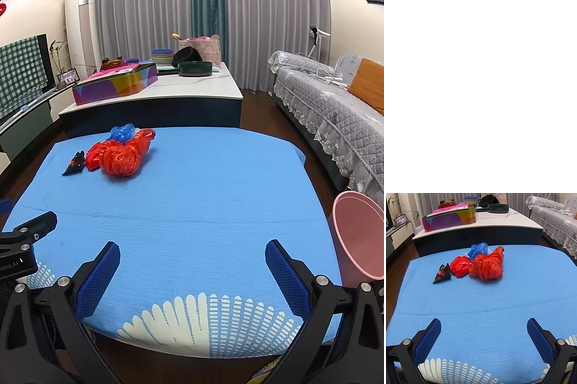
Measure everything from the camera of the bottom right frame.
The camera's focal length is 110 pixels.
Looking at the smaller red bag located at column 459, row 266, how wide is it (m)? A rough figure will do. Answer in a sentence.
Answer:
Measured across, the smaller red bag located at column 459, row 266 comes to 0.07 metres.
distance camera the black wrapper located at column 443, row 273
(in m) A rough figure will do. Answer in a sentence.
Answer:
The picture puts the black wrapper located at column 443, row 273 at a depth of 0.32 metres.
